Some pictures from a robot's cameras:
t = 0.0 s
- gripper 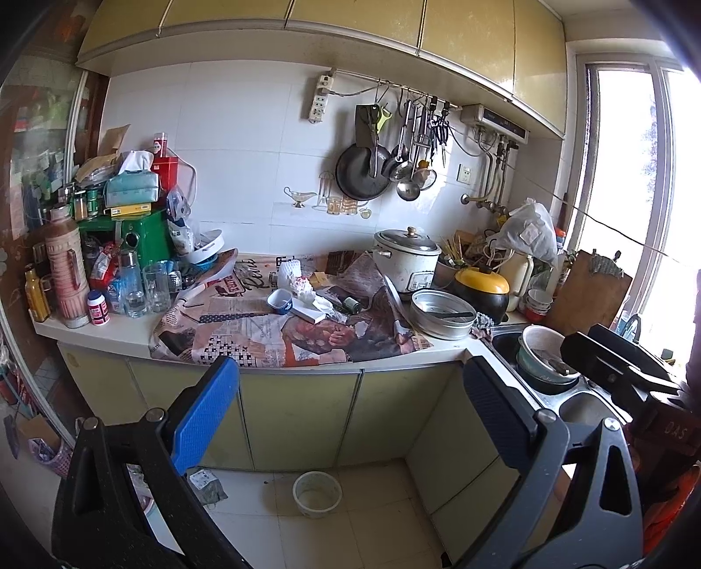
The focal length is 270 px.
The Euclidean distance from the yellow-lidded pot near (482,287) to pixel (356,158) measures 64 cm.
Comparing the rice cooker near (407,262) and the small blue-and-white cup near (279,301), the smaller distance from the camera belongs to the small blue-and-white cup.
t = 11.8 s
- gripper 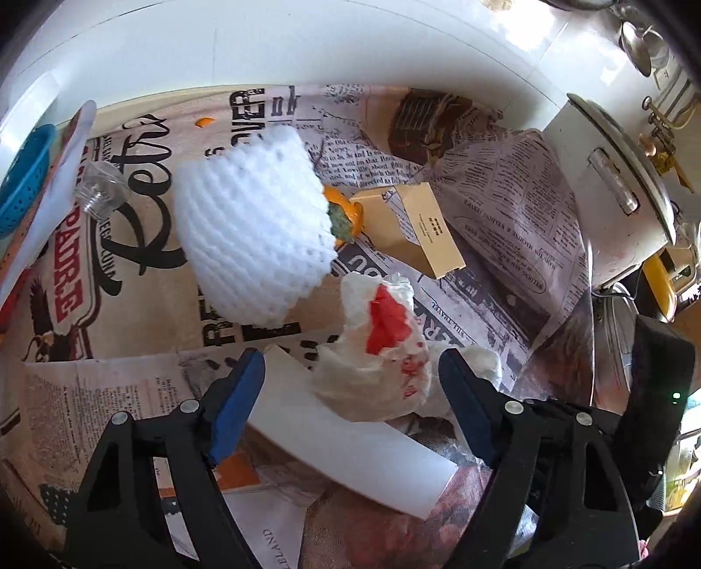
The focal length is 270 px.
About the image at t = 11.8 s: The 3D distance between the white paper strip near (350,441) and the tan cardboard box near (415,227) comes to 15 cm.
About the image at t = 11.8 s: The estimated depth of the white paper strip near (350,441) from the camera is 14 cm.
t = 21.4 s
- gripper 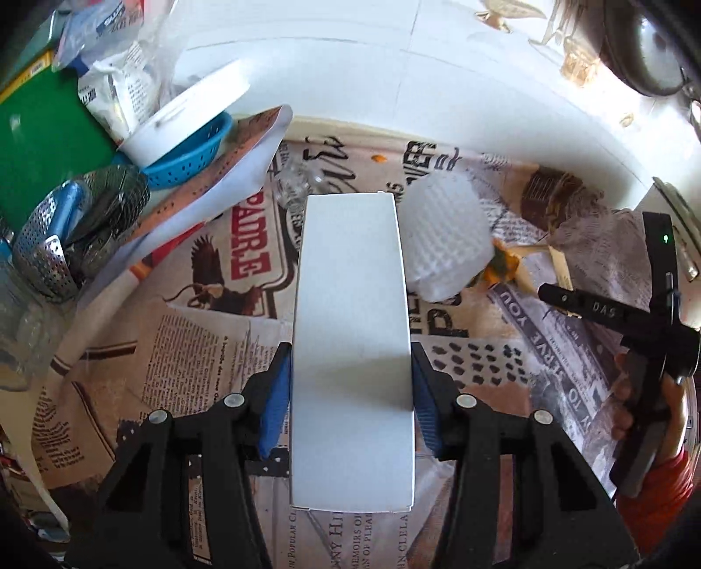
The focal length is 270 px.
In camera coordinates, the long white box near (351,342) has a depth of 11 cm.
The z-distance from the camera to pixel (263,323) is 20 cm.
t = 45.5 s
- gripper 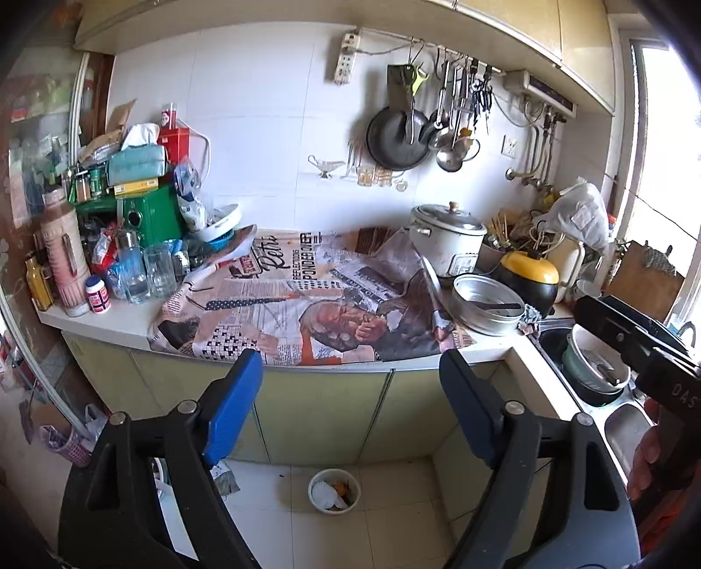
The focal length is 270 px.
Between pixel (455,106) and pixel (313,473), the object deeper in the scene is pixel (313,473).
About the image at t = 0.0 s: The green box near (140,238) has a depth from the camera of 61 cm.
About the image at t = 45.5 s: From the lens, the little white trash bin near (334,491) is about 74 cm away.
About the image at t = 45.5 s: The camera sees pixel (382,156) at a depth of 81 cm.
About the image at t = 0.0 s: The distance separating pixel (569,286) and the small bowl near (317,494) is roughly 133 cm.
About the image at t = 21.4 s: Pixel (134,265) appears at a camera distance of 17 cm.
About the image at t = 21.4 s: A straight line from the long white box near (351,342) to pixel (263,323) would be 12 cm long.
